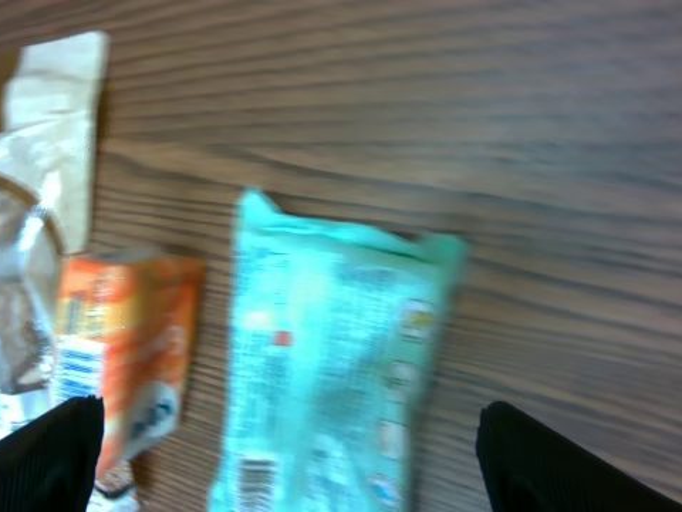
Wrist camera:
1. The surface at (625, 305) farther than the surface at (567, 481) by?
81 millimeters
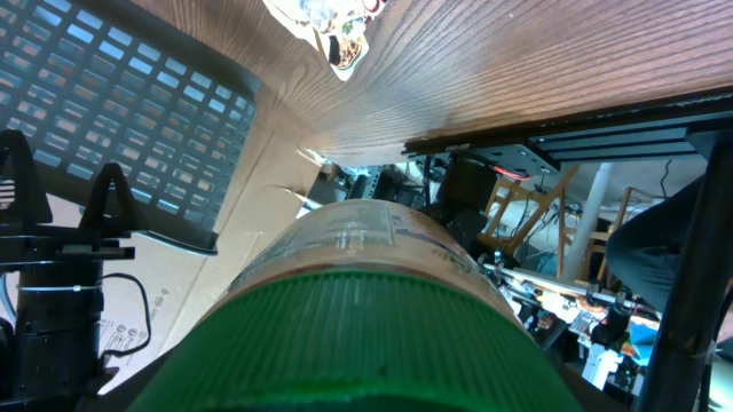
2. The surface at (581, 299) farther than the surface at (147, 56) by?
826 millimeters
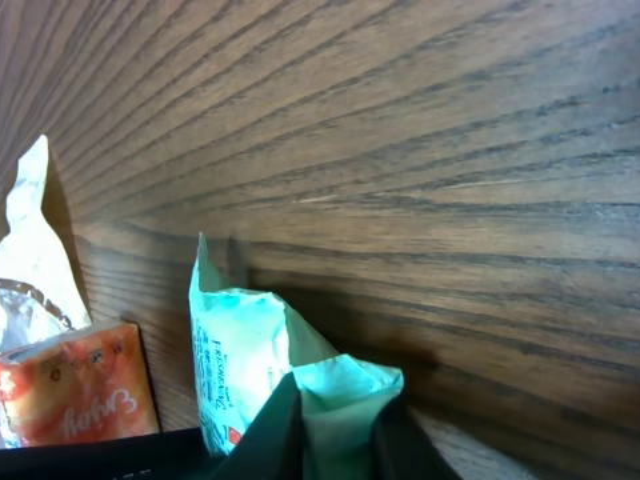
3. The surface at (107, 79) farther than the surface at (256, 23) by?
63 millimeters
